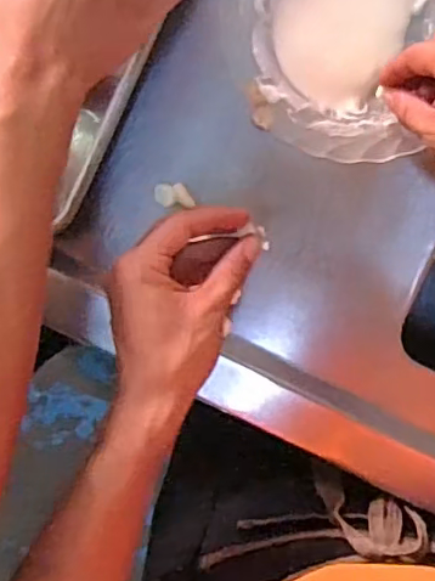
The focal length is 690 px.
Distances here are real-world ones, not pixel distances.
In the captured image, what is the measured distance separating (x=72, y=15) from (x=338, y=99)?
198 mm

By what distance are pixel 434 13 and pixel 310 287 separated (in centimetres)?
21.4

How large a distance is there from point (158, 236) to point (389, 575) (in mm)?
229

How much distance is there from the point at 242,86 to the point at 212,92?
2.3cm

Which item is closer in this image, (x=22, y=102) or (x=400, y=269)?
(x=22, y=102)

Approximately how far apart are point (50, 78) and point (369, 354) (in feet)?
0.950

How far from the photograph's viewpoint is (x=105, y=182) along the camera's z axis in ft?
1.664

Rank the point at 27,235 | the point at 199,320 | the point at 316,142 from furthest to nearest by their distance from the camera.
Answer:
1. the point at 316,142
2. the point at 199,320
3. the point at 27,235

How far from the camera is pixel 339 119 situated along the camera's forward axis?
1.552 feet

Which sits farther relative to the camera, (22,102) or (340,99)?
(340,99)

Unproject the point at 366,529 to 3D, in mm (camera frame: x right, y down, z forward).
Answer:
(101, 160, 468)

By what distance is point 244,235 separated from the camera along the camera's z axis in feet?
1.417

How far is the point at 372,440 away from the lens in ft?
1.618

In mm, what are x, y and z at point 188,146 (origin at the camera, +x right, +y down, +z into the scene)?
(-20, -106, 497)

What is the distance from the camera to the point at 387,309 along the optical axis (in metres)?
0.494

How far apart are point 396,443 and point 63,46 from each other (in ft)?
1.127

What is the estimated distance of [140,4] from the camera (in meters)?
0.389

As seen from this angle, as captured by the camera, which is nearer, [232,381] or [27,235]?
[27,235]

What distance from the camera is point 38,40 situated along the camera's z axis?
362 mm

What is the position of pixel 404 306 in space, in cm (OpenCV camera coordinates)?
(13.7, 1.1, 49.6)

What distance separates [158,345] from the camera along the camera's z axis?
0.381 metres

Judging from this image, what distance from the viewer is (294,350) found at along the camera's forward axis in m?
0.502

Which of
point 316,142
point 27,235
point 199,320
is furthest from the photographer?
point 316,142
